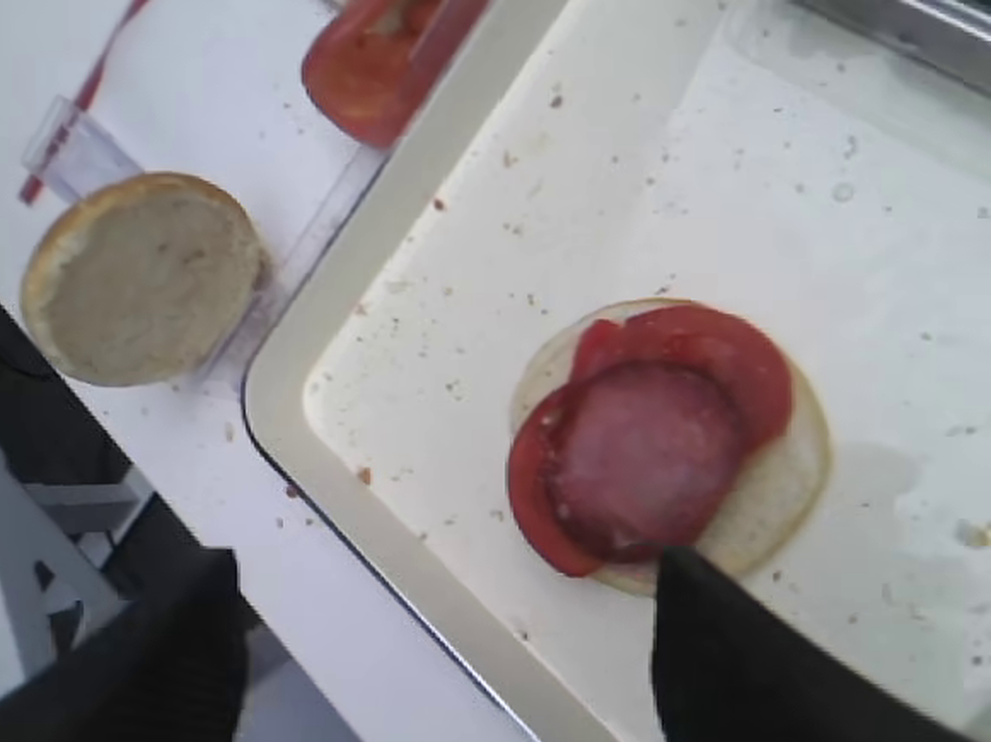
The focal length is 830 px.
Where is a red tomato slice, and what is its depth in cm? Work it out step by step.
Position in the image: (705, 340)
Endpoints: (593, 325), (792, 401)
Apparent size = sqrt((792 - 593)**2 + (401 - 325)**2) = 213 px
Actual size ~ 5.9 cm
Distance = focal length * actual size / apparent size = 830 * 5.9 / 213 = 23.0 cm
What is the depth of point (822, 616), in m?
0.239
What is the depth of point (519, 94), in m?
0.294
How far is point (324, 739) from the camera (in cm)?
54.0
